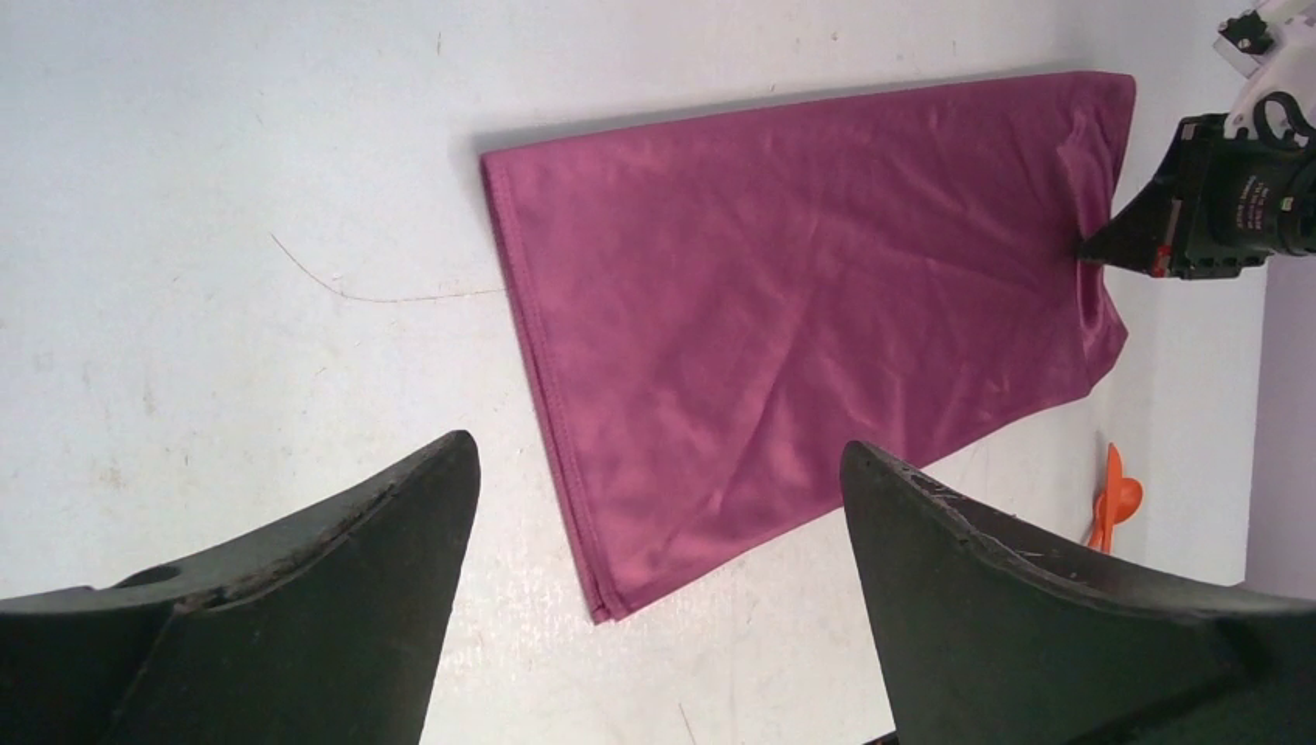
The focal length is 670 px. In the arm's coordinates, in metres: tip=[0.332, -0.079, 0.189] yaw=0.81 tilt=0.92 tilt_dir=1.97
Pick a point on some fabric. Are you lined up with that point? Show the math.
Fabric: at (801, 286)
Going straight down, the gripper lands at: (476, 394)
Gap right in the image: about 0.188 m
Gap up in the image: about 0.055 m
Image right, in the arm's axes = (cos(yaw), sin(yaw)) = (cos(0.81), sin(0.81)) = (0.689, 0.724)
Image up, in the arm's axes = (-sin(yaw), cos(yaw)) = (-0.724, 0.689)
Move = gap right * image right + gap up * image up = 0.188 * (0.689, 0.724) + 0.055 * (-0.724, 0.689) = (0.090, 0.174) m
Goal = tip + move = (0.332, -0.079) + (0.090, 0.174) = (0.422, 0.095) m
Length of the move = sqrt(0.090^2 + 0.174^2) = 0.196 m
Lined up (within 0.02 m)? 0.196 >= 0.02, so no
